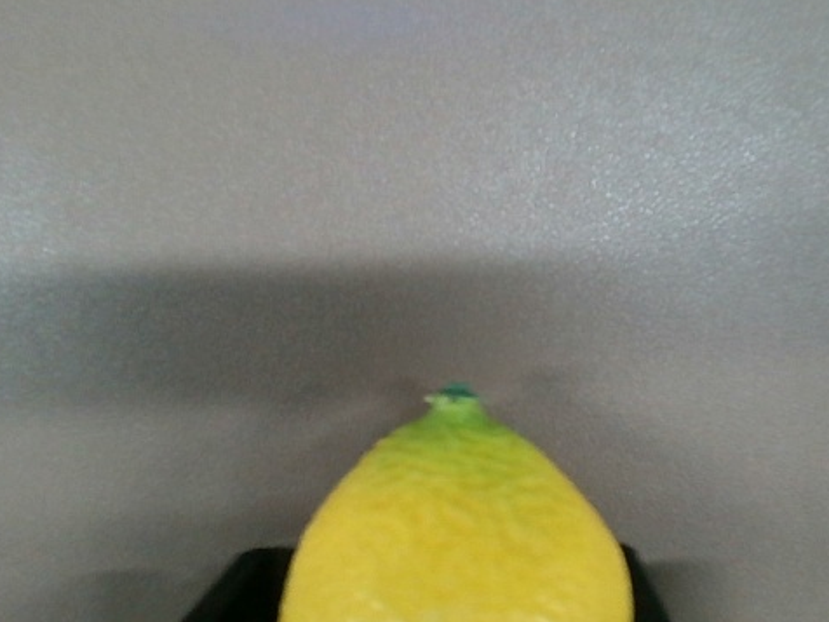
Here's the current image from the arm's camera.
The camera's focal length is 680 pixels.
<question>Estimate how far from the lens the small oval yellow lemon at x=451, y=589 is.</question>
<answer>9.7 cm</answer>
